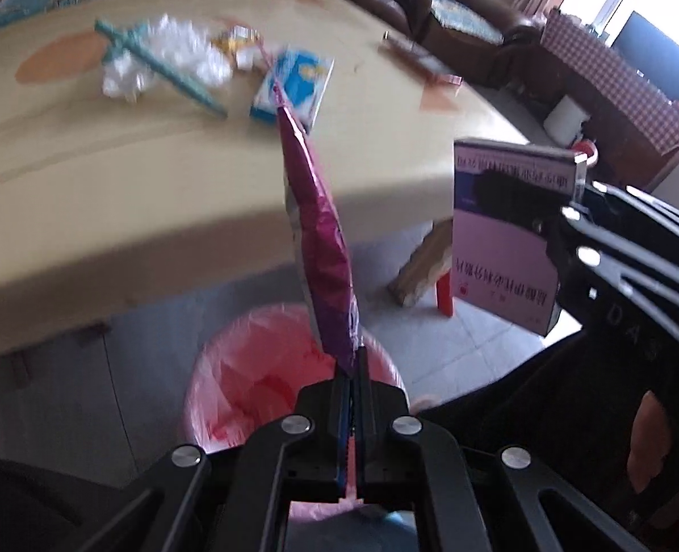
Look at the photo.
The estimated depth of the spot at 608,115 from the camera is 1.518 metres.
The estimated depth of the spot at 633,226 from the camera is 0.113 metres.
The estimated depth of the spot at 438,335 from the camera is 0.802 metres.
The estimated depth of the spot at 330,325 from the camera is 0.102 metres.
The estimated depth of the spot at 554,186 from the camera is 0.115 metres.
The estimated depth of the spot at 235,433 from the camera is 0.401 metres.
